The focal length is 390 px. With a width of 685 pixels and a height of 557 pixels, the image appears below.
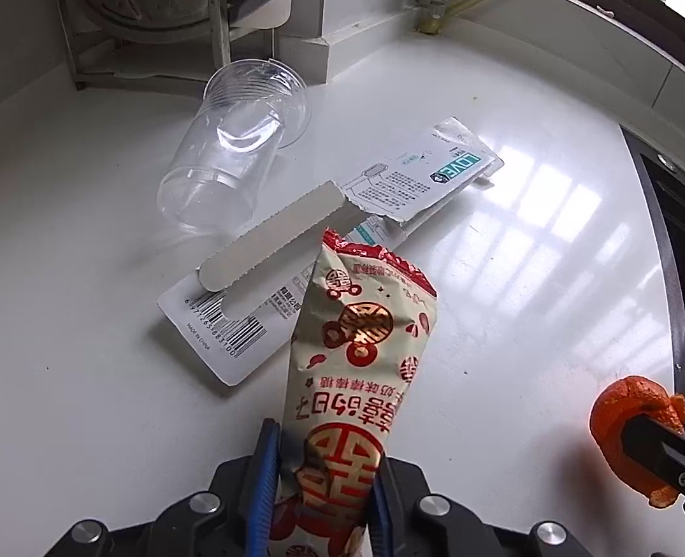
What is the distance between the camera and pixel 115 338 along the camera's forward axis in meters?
0.154

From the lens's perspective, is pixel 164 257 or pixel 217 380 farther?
pixel 164 257

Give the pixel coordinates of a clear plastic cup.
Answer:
(230, 147)

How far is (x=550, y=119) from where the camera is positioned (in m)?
0.362

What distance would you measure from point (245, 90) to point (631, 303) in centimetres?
26.7

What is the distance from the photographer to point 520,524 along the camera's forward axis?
0.122 metres

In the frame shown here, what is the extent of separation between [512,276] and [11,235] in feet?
1.025

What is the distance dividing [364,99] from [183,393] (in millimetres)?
278

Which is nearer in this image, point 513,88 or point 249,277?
point 249,277

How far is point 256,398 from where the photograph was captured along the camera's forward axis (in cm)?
14.6

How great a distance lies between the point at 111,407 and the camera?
0.134m

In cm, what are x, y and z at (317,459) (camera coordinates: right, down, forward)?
(-0.6, 4.5, 9.1)

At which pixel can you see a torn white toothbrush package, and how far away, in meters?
(363, 210), 0.187 meters

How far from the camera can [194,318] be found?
0.152 meters

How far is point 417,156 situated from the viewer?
0.226m

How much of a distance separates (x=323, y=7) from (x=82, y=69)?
0.264 meters

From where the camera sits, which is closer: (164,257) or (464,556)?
(464,556)

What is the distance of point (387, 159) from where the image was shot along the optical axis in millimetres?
223

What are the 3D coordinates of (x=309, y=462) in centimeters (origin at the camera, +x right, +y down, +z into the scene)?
(-0.8, 4.7, 9.1)
